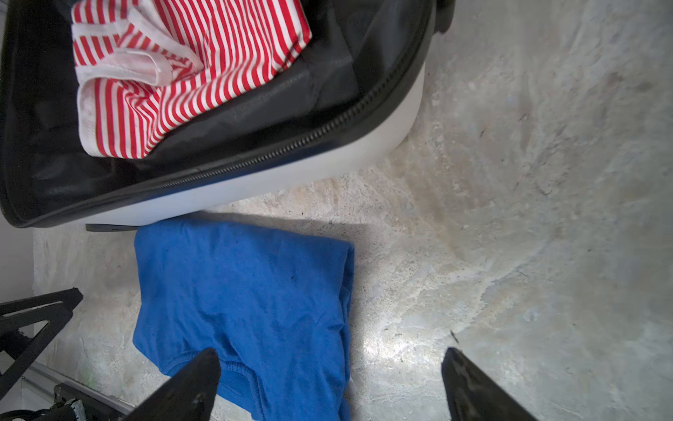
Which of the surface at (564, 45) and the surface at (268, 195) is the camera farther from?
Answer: It would be the surface at (268, 195).
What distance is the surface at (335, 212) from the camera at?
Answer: I'd estimate 20.5cm.
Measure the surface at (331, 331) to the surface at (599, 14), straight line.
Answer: About 24.6cm.
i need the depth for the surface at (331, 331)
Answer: The camera is 18.2cm from the surface at (331, 331).
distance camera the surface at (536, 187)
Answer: That's 14.7cm.
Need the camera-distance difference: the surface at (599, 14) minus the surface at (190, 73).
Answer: About -9.4cm.
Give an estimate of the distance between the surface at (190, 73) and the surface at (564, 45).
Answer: It comes to 29.1cm.
